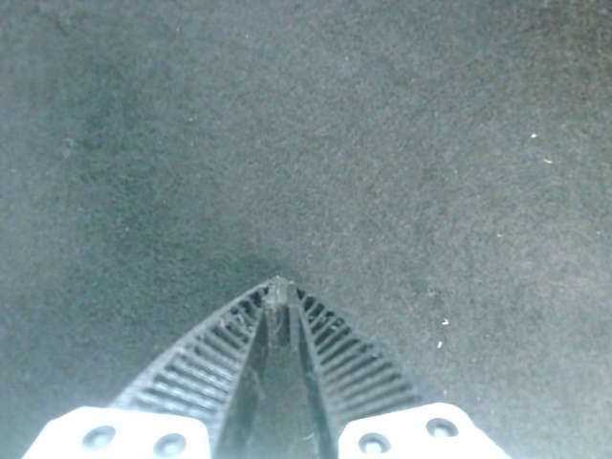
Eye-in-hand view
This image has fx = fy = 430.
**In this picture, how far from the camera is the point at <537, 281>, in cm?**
~16.0 cm.

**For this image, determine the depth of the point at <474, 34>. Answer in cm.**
~16.5 cm.

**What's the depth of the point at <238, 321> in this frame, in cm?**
~11.1 cm.

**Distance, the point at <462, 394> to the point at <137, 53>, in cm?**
~18.0 cm.

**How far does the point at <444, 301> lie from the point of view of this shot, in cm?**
~16.0 cm.

